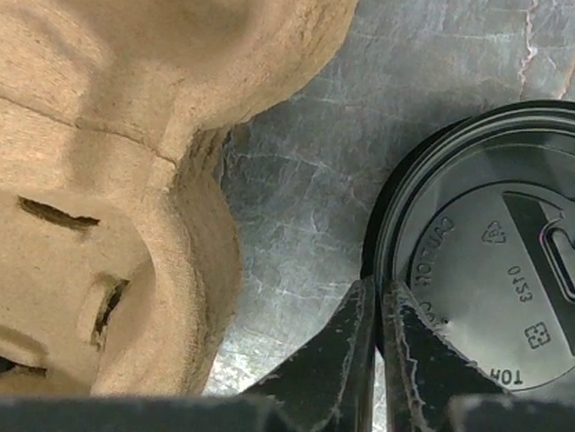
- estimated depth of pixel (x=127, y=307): 15.0cm
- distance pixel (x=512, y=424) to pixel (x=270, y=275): 17.0cm
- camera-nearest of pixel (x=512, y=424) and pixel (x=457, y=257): pixel (x=512, y=424)
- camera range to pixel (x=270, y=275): 20.1cm
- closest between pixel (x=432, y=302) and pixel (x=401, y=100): pixel (x=432, y=302)
